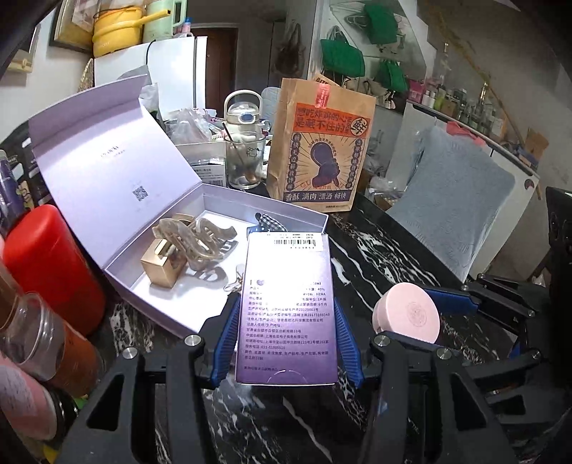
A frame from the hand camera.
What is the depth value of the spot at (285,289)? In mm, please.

approximately 116 mm

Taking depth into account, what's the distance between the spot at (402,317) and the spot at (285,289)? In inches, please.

approximately 2.9 in

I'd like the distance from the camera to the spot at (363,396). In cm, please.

approximately 18.1 cm

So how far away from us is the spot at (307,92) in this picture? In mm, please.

approximately 256 mm

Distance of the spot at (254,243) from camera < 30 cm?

yes

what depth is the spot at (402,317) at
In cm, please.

approximately 11.5 cm

